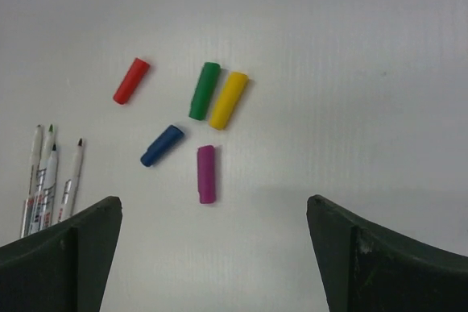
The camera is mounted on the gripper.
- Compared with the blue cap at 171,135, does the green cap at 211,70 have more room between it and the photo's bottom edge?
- yes
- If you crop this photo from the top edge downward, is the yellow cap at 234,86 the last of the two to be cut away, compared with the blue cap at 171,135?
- no
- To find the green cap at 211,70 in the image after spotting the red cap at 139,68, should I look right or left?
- right
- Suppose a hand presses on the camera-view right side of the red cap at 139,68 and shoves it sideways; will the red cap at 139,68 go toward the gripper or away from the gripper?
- away from the gripper
